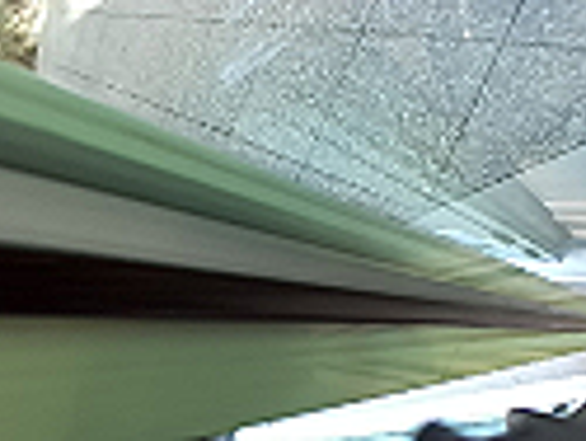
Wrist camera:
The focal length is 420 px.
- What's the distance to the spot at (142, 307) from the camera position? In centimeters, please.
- Approximately 14.2 centimeters.
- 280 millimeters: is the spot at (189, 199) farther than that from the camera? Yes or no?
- No.
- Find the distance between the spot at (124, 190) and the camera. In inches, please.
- Approximately 5.8 inches.
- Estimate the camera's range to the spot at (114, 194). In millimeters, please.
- Approximately 147 millimeters.
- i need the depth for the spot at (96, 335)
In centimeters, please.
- Approximately 13.1 centimeters.
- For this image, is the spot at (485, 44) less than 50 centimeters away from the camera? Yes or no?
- No.
